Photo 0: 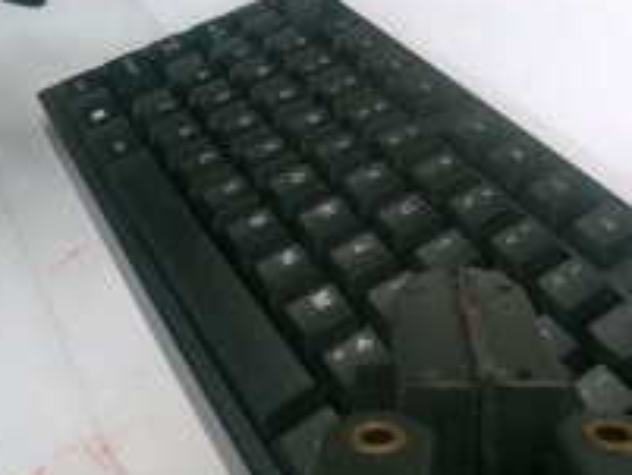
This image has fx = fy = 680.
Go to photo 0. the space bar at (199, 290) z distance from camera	7.6 inches
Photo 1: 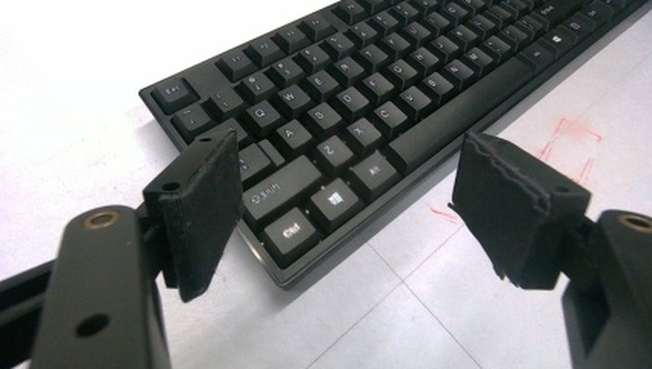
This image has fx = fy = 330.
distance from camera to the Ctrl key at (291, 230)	5.3 inches
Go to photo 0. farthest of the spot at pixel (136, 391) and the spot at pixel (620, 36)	the spot at pixel (620, 36)
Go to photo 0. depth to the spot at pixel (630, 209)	7.4 inches
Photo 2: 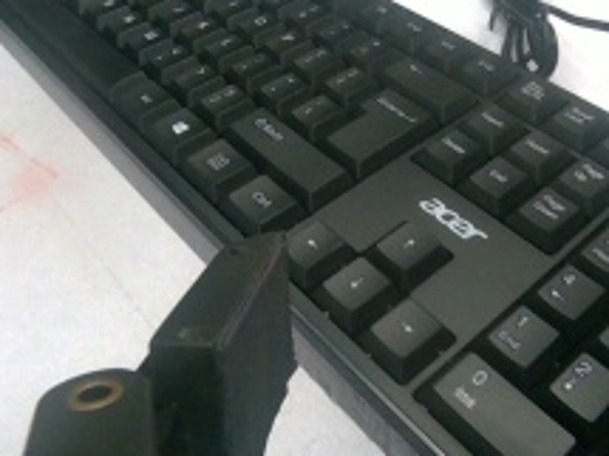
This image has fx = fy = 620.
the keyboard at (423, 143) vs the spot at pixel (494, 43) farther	the spot at pixel (494, 43)
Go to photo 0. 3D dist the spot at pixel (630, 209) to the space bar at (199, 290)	4.9 inches
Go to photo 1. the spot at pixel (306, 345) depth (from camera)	5.1 inches
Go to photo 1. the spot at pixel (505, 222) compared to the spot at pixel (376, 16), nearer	the spot at pixel (505, 222)
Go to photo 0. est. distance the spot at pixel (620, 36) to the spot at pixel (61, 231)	9.3 inches
